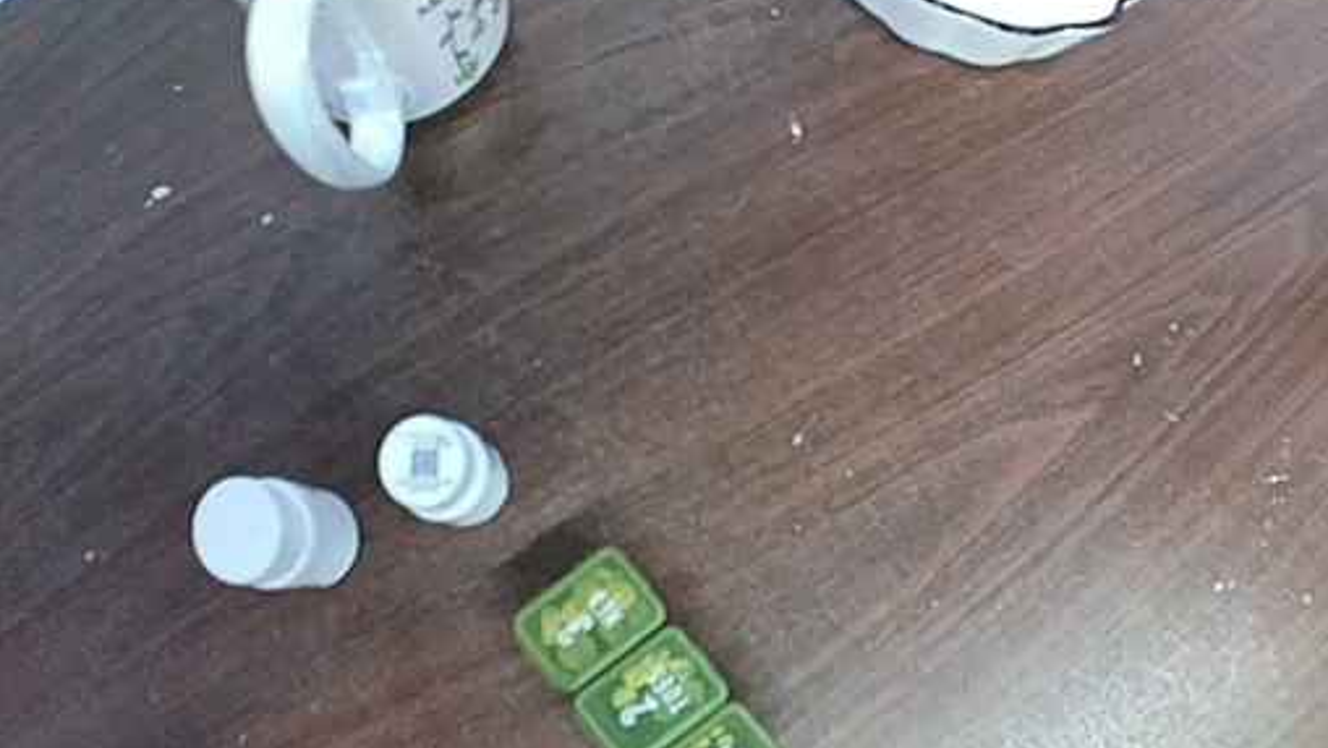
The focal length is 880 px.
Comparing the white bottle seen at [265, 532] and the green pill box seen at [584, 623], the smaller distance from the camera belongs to the white bottle.
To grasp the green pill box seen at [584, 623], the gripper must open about 2.8 centimeters.
